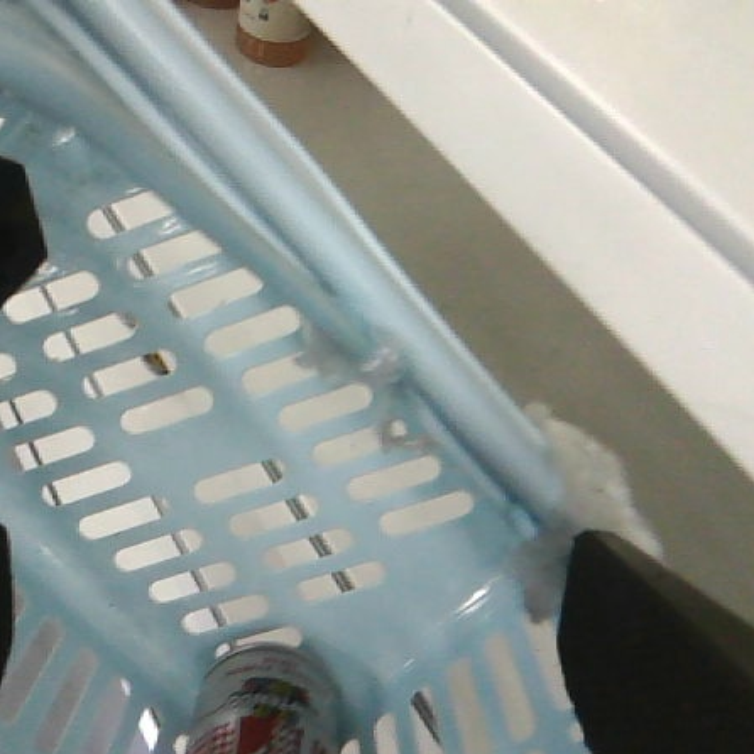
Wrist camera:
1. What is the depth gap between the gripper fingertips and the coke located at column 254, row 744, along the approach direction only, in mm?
127
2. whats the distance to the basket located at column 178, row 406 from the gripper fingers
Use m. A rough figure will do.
0.19
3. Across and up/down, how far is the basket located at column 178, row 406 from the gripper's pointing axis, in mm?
left 42, down 48
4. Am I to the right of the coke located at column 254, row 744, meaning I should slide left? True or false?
true
